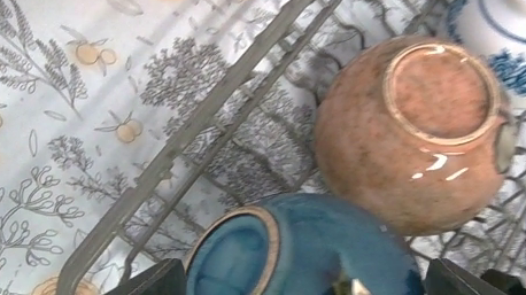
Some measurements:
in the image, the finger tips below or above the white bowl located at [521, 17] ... Below.
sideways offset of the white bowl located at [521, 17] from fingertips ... Right 13.6 cm.
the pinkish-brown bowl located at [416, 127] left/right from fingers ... Right 5.6 cm.
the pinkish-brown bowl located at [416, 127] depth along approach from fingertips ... 12.0 cm.
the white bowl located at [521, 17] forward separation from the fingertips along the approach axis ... 21.7 cm.
